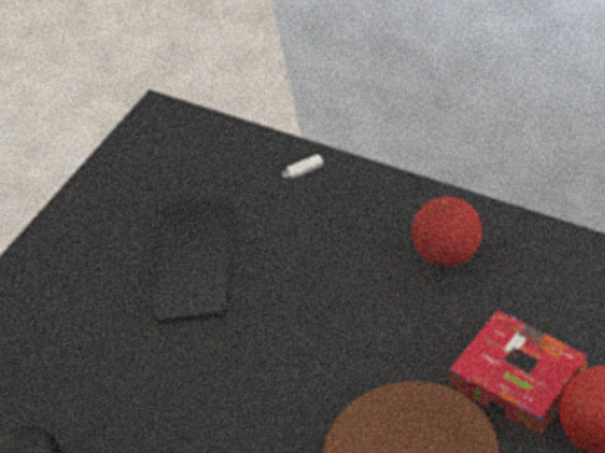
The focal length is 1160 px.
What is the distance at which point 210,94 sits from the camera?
2367 mm

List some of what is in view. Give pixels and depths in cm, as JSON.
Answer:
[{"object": "box", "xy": [517, 372], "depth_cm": 94.4}]

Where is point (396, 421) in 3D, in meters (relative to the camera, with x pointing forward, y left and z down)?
(0.958, -0.078, 0.163)

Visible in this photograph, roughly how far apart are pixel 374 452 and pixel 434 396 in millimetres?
69

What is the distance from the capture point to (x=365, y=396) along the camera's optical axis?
0.96 m

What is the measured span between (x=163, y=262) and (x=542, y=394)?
389 mm

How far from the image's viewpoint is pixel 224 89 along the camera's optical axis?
2372mm

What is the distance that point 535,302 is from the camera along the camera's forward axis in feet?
3.36

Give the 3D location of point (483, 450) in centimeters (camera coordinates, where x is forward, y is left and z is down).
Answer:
(91.7, -14.5, 18.0)

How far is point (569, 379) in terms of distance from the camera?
934 mm

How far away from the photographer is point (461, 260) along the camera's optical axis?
3.415 feet

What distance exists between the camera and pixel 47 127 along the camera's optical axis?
2374 mm

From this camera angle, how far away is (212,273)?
1.09 m
